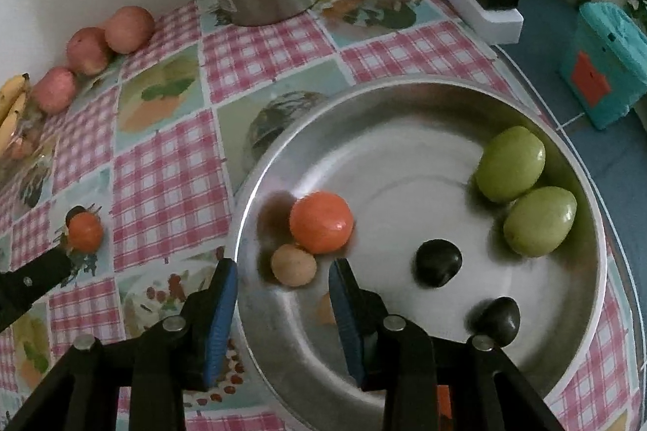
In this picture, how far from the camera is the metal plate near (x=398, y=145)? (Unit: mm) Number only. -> 194
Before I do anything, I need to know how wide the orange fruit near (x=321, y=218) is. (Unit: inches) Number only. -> 1.4
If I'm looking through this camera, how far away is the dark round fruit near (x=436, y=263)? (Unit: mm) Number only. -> 143
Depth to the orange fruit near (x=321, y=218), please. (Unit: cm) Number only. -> 16.3
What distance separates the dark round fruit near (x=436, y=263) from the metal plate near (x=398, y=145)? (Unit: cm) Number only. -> 8.6
